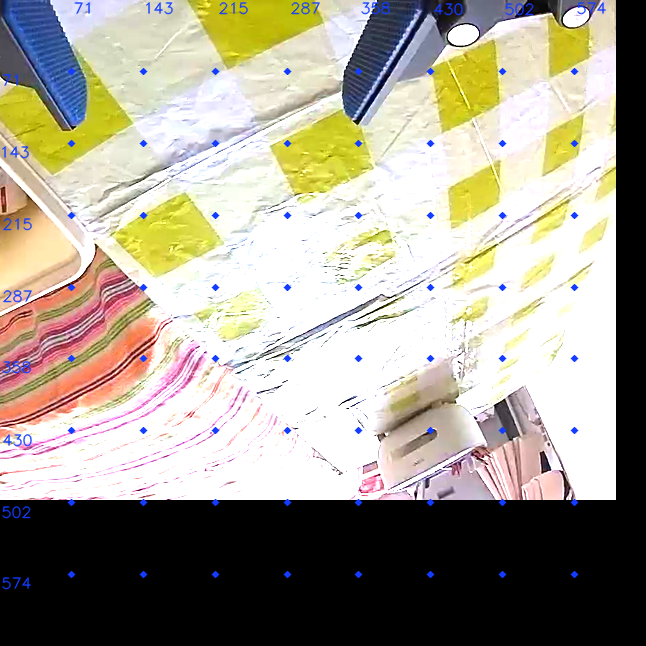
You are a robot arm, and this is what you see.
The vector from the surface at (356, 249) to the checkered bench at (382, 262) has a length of 3.8 centimeters.
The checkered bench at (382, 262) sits 36.2 centimeters from the camera.
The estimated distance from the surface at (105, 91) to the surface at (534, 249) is 46.5 centimeters.
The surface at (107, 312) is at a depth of 36.9 centimeters.
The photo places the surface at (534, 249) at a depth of 45.7 centimeters.
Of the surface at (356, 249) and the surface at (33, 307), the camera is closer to the surface at (356, 249).
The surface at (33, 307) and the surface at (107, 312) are 12.4 centimeters apart.
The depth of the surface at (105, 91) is 18.1 centimeters.
